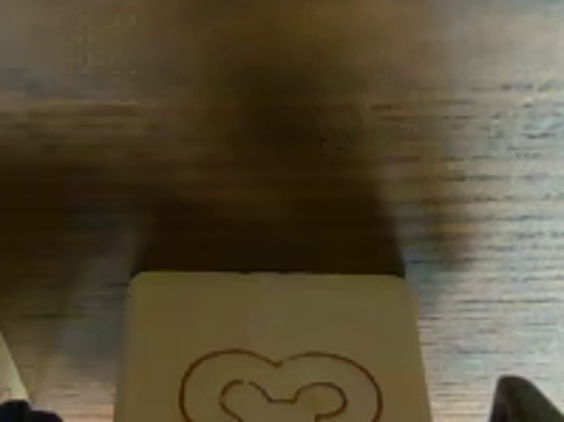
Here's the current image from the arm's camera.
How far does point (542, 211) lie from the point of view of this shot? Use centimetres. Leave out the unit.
9.1
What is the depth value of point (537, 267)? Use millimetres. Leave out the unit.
98
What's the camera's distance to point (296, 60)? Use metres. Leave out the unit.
0.076
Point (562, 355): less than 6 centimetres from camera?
no
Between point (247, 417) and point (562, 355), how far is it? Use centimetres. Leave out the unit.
4.4
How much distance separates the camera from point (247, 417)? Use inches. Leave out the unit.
3.4
